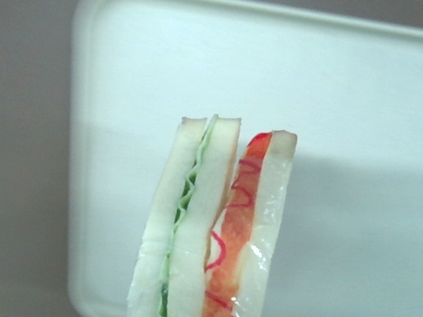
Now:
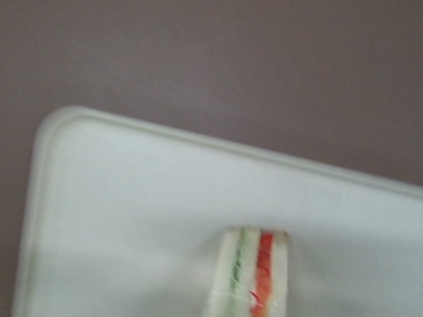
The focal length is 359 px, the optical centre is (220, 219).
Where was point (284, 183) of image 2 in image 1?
[359, 61]
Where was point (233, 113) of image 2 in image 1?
out of view
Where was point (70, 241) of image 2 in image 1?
[123, 147]
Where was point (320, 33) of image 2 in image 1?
out of view
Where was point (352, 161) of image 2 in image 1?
out of view
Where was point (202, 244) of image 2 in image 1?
hidden
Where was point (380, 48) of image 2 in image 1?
out of view
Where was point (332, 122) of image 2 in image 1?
out of view
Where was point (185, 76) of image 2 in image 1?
out of view
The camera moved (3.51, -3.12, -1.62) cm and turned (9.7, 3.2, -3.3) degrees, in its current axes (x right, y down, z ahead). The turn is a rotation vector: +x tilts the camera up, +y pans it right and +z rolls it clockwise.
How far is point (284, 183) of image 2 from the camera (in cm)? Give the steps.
In image 1: (359, 61)
Lens distortion: small
With the camera's turn undone = (359, 61) rotated by (-9.7, -3.2, 3.3) degrees = (336, 138)
Disparity in x = 336 - 284 = 52 px
Pixels from centre = 336 - 220 = 116 px
Depth = (focal length * move right - pixels from centre * move ahead) / disparity = (359 * 3.51 - 116 * (-1.62)) / 52 = (1260.09 - (-187.92)) / 52 = 1448.01 / 52 = 27.8 cm
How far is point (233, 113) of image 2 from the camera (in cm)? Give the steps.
In image 1: out of view, so can't triangulate
Depth by eye ≈ 26.8 cm
